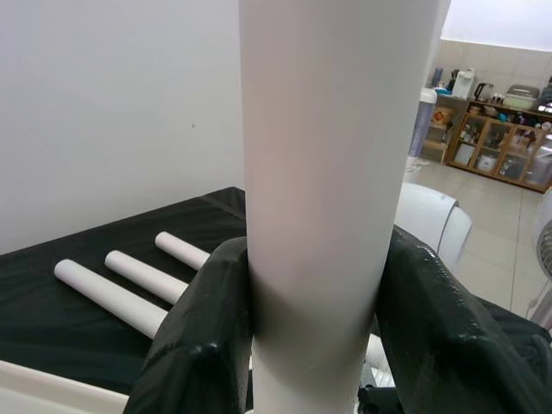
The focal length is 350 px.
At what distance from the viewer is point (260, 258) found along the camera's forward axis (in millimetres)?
73

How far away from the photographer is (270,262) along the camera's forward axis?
71 mm

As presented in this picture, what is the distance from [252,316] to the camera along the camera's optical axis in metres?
0.08

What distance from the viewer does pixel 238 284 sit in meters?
0.07

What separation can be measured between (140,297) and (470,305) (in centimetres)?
40.2

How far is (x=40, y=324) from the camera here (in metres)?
0.38

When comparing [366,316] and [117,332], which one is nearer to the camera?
[366,316]

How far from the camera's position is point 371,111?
0.192ft

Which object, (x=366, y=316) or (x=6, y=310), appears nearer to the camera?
(x=366, y=316)

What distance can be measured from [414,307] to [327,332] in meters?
0.02

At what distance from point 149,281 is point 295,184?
420mm

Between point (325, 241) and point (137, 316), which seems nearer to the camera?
point (325, 241)

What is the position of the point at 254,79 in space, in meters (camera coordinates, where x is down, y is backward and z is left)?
(-0.022, -0.063, 0.004)

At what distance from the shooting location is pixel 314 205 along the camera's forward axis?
0.06 metres

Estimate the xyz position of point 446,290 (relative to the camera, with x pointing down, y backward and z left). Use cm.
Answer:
(1.5, -6.3, -3.0)

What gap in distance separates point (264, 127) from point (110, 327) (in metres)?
0.39

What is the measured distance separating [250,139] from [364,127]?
21mm

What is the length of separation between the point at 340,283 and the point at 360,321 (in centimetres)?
1.4

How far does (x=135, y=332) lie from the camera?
1.237ft

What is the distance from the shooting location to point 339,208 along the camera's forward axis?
6.3 cm

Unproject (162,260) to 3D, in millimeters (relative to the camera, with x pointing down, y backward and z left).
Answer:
(80, -511, 170)
